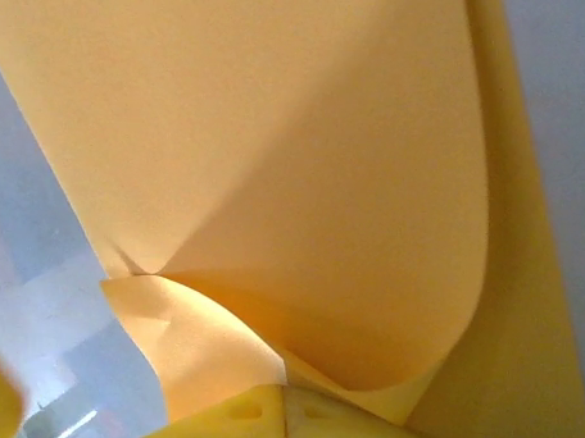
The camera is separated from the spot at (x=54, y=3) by 0.084 meters.
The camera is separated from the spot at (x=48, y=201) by 0.125 meters.
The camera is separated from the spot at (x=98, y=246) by 0.115 meters.
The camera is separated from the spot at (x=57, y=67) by 0.093 meters.
